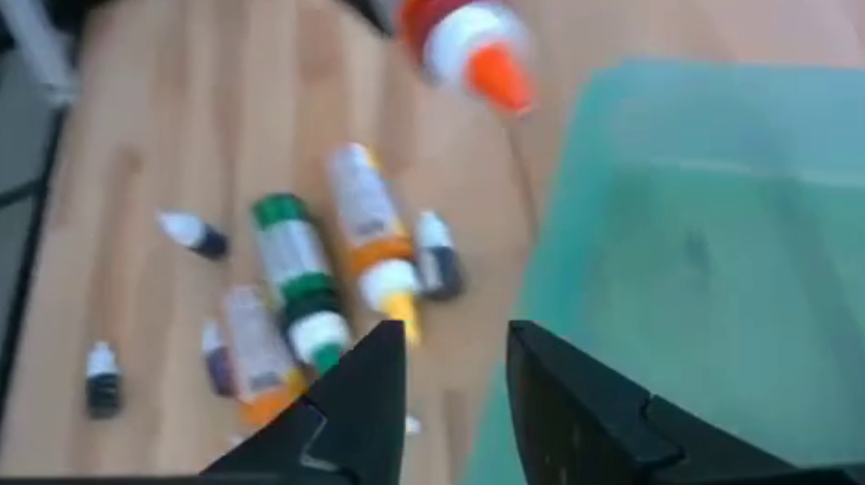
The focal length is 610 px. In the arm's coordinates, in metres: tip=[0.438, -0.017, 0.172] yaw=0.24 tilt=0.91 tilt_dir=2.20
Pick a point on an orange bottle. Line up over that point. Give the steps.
Orange bottle: pixel (456, 24)
Going straight down, the gripper lands at: (622, 467)
Gap right in the picture ≈ -0.008 m
Gap up in the picture ≈ 0.108 m
Picture right, in the arm's axes = (cos(yaw), sin(yaw)) = (cos(0.24), sin(0.24)) = (0.971, 0.238)
Picture up, in the arm's axes = (-sin(yaw), cos(yaw)) = (-0.238, 0.971)
Move = gap right × picture right + gap up × picture up = -0.008 × (0.971, 0.238) + 0.108 × (-0.238, 0.971) = (-0.033, 0.103) m
Target = tip + move = (0.438, -0.017) + (-0.033, 0.103) = (0.405, 0.086) m
Distance to move = √((-0.033)² + 0.103²) = 0.108 m
Lined up before moving (within 0.02 m)? 0.108 ≥ 0.02, so no
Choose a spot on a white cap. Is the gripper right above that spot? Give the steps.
White cap: pixel (389, 278)
Going straight down, the gripper lands at: (622, 467)
Gap right in the picture ≈ -0.093 m
Gap up in the picture ≈ 0.091 m
Picture right, in the arm's axes = (cos(yaw), sin(yaw)) = (cos(0.24), sin(0.24)) = (0.971, 0.238)
Picture up, in the arm's axes = (-sin(yaw), cos(yaw)) = (-0.238, 0.971)
Move = gap right × picture right + gap up × picture up = -0.093 × (0.971, 0.238) + 0.091 × (-0.238, 0.971) = (-0.112, 0.066) m
Target = tip + move = (0.438, -0.017) + (-0.112, 0.066) = (0.326, 0.049) m
Distance to move = √((-0.112)² + 0.066²) = 0.130 m
Lined up (within 0.02 m)? 0.130 ≥ 0.02, so no
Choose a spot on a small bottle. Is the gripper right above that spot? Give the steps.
Small bottle: pixel (378, 241)
Going straight down, the gripper lands at: (622, 467)
Gap right in the picture ≈ -0.097 m
Gap up in the picture ≈ 0.110 m
Picture right, in the arm's axes = (cos(yaw), sin(yaw)) = (cos(0.24), sin(0.24)) = (0.971, 0.238)
Picture up, in the arm's axes = (-sin(yaw), cos(yaw)) = (-0.238, 0.971)
Move = gap right × picture right + gap up × picture up = -0.097 × (0.971, 0.238) + 0.110 × (-0.238, 0.971) = (-0.120, 0.084) m
Target = tip + move = (0.438, -0.017) + (-0.120, 0.084) = (0.318, 0.067) m
Distance to move = √((-0.120)² + 0.084²) = 0.146 m
Lined up (within 0.02 m)? 0.146 ≥ 0.02, so no
